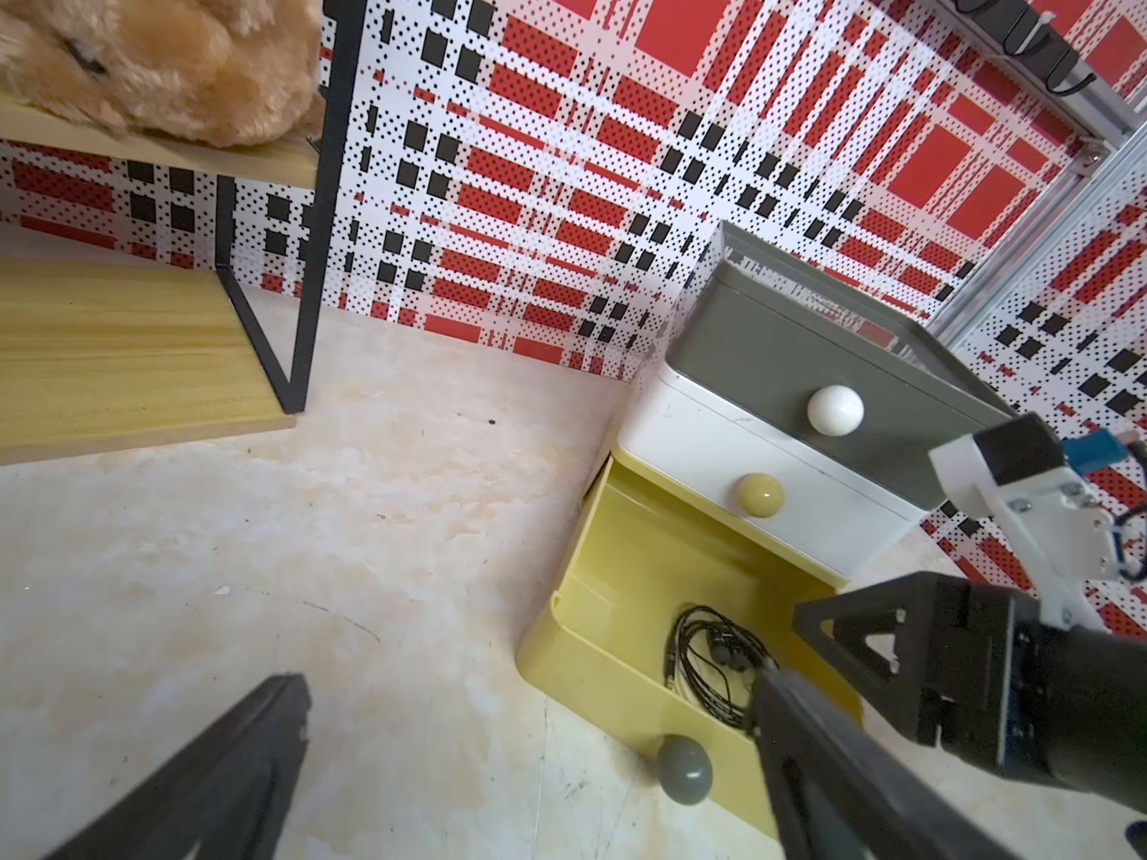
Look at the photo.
deeper object, the white knob at (835, 409) vs the grey knob at (684, 770): the white knob
the grey knob at (684, 770) est. width: 2.8cm
true distance the yellow knob at (760, 494) to the grey knob at (684, 770): 16.2cm
camera depth of the yellow knob at (760, 494): 32.2cm
